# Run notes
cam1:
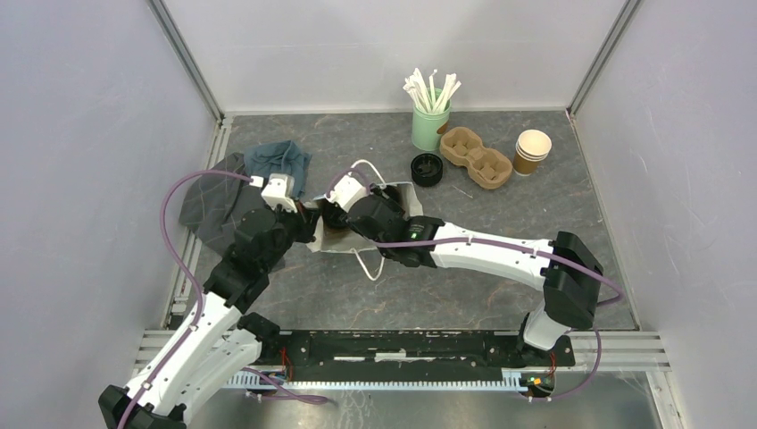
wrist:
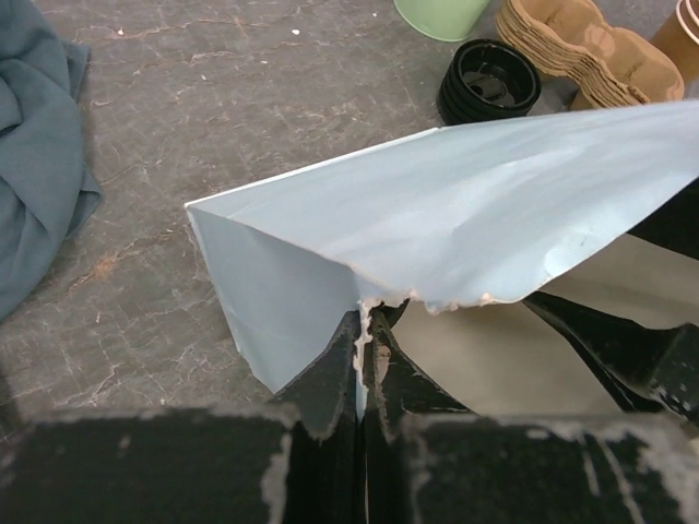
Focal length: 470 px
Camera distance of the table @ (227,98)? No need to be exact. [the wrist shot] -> 16 in.
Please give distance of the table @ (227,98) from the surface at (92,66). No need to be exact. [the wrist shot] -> 4 in.
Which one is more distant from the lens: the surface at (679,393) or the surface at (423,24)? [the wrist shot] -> The surface at (423,24).
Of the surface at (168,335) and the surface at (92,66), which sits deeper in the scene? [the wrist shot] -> The surface at (92,66).
